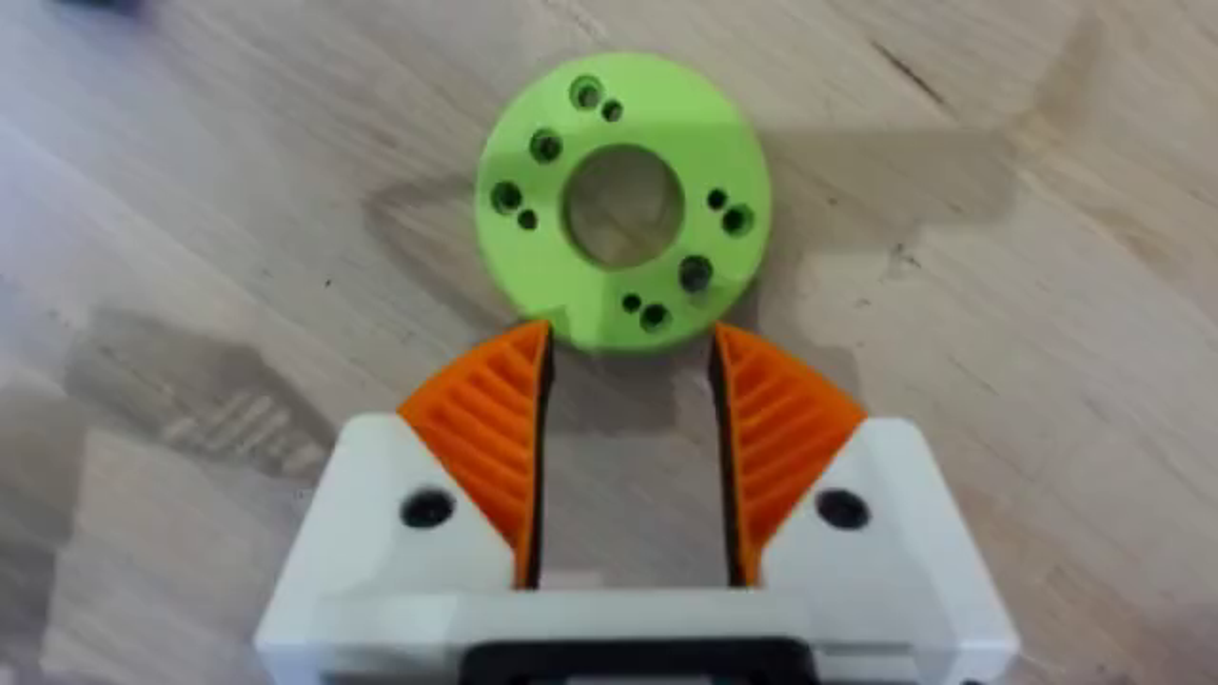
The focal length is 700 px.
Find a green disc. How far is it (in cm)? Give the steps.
Location: (611, 101)
Endpoints: (623, 54), (623, 349)
Size in pixels = 349 - 54 = 295 px
True size: about 8.6 cm
Depth = focal length * true size / size in pixels = 700 * 8.6 / 295 = 20.4 cm
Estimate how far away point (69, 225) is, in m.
0.228
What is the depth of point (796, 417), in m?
0.172
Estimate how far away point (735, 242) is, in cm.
20.7
